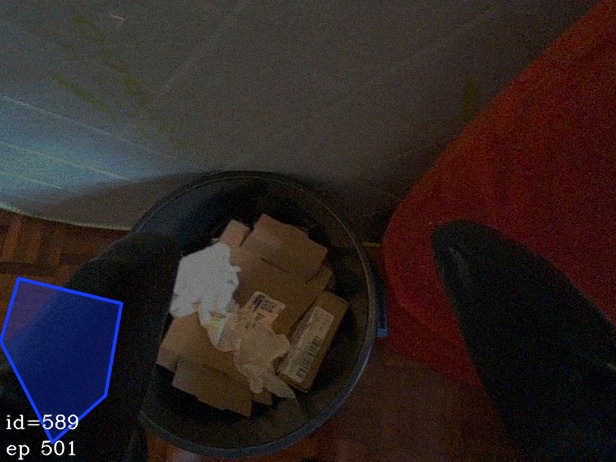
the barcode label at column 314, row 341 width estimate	3.7 cm
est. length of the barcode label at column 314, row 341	9.7 cm
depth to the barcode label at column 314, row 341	51.3 cm
